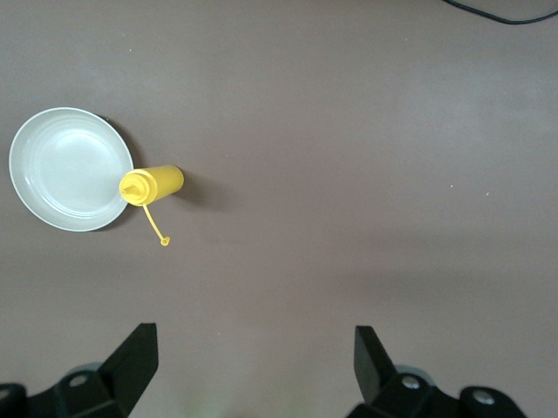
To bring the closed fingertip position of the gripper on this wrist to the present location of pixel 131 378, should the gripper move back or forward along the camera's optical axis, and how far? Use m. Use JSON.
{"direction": "back", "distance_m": 0.040}

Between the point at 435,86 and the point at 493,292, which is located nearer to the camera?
the point at 435,86

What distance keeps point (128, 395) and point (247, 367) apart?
0.560 meters

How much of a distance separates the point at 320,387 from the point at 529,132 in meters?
0.585

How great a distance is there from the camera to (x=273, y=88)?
538 millimetres

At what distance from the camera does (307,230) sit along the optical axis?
582 millimetres

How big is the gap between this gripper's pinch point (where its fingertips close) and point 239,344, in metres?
0.502

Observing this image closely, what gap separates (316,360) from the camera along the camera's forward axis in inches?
24.83

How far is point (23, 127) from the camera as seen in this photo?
1.706 ft

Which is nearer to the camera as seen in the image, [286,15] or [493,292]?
[286,15]

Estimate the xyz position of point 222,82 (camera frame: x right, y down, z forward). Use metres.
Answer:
(-0.093, -0.204, 0.536)

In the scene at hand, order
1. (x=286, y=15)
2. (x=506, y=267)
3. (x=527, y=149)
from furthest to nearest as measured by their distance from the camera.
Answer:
(x=506, y=267) → (x=527, y=149) → (x=286, y=15)

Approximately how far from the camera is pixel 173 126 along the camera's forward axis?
54.9 cm

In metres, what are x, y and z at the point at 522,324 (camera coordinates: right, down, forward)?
(0.448, 0.212, 0.619)

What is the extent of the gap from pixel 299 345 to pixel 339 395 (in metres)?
0.135

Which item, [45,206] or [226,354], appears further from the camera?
[226,354]

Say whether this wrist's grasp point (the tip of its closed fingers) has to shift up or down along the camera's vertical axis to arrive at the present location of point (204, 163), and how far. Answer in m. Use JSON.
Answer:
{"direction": "up", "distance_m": 0.138}

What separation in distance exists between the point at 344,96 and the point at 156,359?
0.489 meters

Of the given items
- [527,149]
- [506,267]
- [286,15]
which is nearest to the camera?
[286,15]

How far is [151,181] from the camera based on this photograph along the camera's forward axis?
16.86 inches

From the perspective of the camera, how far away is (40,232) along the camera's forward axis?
58.3 centimetres

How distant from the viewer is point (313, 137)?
1.812 ft

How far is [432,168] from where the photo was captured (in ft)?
1.852

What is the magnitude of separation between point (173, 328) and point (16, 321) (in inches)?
11.34

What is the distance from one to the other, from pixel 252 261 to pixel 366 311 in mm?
227

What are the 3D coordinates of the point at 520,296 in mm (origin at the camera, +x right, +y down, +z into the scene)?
(437, 157, 609)

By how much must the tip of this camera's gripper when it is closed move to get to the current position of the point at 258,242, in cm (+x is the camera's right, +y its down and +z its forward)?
(-2.8, -0.4, 42.2)
